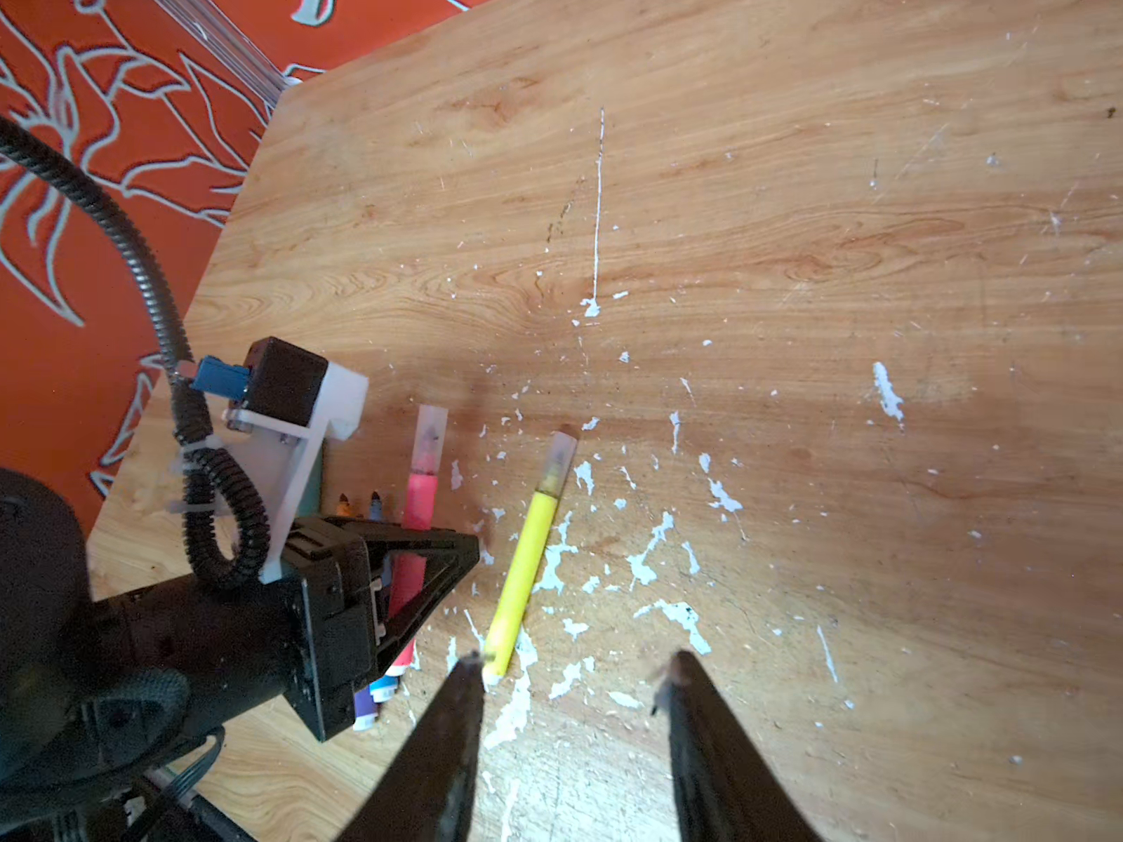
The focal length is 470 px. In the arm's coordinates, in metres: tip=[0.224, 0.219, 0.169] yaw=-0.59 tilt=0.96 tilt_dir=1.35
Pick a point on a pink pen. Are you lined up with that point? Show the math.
Pink pen: pixel (410, 565)
Spot straight below the gripper: (722, 646)
Offset right in the picture ~ -0.143 m
Offset up in the picture ~ 0.036 m
Picture right, in the arm's axes = (cos(yaw), sin(yaw)) = (cos(-0.59), sin(-0.59)) = (0.831, -0.556)
Picture up, in the arm's axes = (-sin(yaw), cos(yaw)) = (0.556, 0.831)
Move = offset right * picture right + offset up * picture up = -0.143 * (0.831, -0.556) + 0.036 * (0.556, 0.831) = (-0.099, 0.109) m
Goal = tip + move = (0.224, 0.219) + (-0.099, 0.109) = (0.125, 0.328) m
Distance to move = sqrt((-0.099)**2 + 0.109**2) = 0.147 m
Lined up (within 0.02 m)? 0.147 >= 0.02, so no
